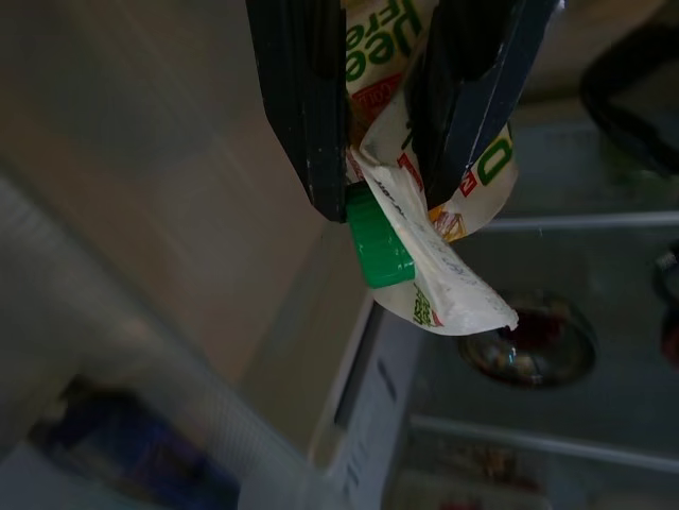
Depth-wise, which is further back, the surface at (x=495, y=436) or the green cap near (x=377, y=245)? The surface at (x=495, y=436) is more distant.
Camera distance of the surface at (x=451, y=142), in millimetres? About 76 millimetres from the camera.
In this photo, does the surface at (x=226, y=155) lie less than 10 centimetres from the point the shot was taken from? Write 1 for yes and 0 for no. 0
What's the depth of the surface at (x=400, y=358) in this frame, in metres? Roughly 0.423 metres from the viewpoint.
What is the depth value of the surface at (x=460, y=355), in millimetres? It's about 572 millimetres away.
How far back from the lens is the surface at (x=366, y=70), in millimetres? Approximately 100 millimetres.
